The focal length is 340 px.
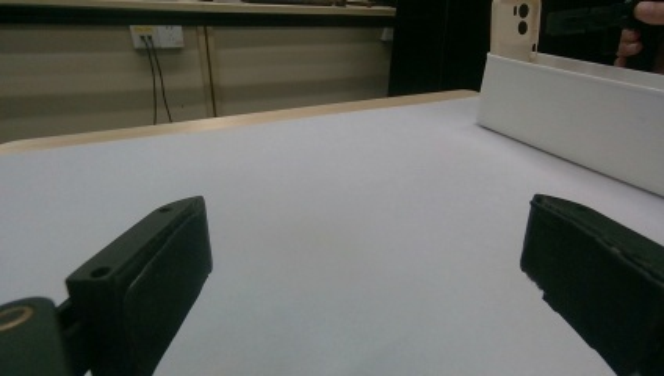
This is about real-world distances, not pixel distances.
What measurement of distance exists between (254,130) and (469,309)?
29.7 centimetres

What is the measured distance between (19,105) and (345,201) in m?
1.36

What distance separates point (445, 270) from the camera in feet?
0.76

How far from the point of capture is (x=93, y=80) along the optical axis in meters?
1.18

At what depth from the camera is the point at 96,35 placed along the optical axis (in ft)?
3.70

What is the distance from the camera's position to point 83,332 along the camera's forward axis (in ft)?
0.20

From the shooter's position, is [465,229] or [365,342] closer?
[365,342]

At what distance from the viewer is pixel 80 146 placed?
13.21 inches

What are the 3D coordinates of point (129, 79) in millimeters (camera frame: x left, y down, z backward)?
(745, -401, -1236)

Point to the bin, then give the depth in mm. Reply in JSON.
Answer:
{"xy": [570, 118], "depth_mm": 369}

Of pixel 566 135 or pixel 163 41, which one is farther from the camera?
pixel 163 41

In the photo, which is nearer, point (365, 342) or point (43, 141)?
point (365, 342)

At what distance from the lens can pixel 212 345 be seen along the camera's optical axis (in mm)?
173

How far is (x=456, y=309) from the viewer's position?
203mm

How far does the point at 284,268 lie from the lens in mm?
222

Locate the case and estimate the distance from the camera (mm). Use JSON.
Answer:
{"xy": [516, 27], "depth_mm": 450}

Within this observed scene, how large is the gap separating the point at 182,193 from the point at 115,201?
5.0 cm

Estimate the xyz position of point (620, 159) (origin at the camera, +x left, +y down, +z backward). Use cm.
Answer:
(-29.2, -3.0, -34.2)

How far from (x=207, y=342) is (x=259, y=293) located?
0.128 feet
